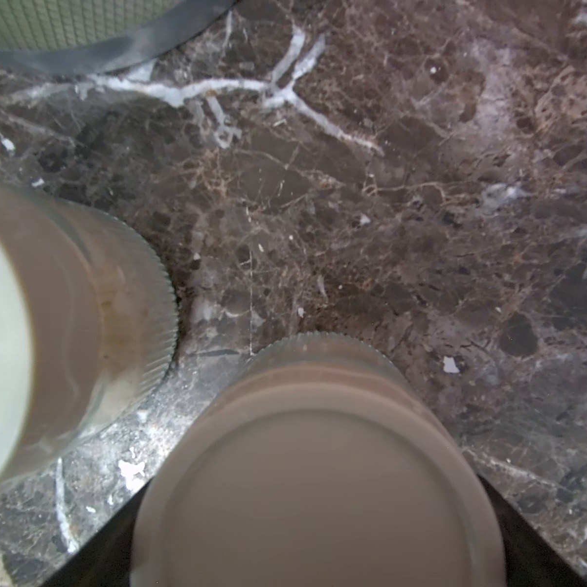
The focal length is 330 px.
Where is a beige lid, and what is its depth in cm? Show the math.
Position in the image: (314, 485)
Endpoints: (157, 475), (475, 475)
Span in the image = 475 - 157 = 318 px
Real span ≈ 6.3 cm
Depth = focal length × real span / span in the image = 330 × 6.3 / 318 = 6.5 cm
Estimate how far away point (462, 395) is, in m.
0.140
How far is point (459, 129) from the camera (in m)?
0.135
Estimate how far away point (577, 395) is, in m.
0.139
